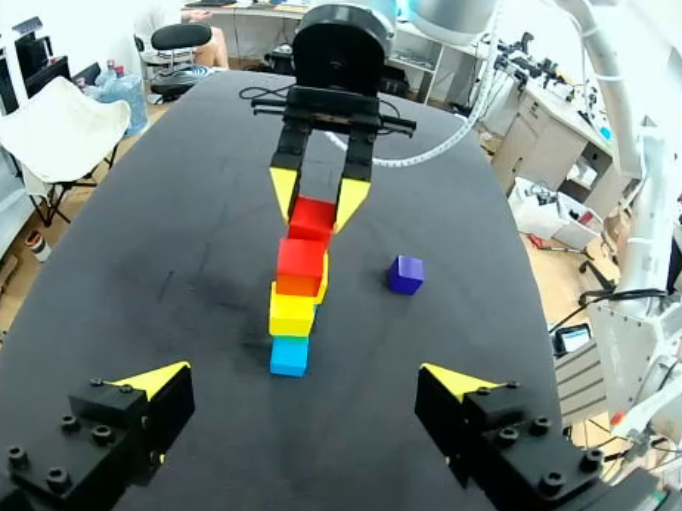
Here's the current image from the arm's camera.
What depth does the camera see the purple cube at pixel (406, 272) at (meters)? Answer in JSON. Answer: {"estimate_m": 0.337}
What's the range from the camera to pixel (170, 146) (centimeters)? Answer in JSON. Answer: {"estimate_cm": 43.7}
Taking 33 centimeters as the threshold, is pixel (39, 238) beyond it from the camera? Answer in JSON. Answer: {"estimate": true}
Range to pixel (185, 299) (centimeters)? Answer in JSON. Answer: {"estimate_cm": 29.1}
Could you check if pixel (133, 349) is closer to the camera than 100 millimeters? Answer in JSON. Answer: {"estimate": false}
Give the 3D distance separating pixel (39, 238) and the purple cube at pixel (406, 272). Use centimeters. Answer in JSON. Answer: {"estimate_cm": 131.6}
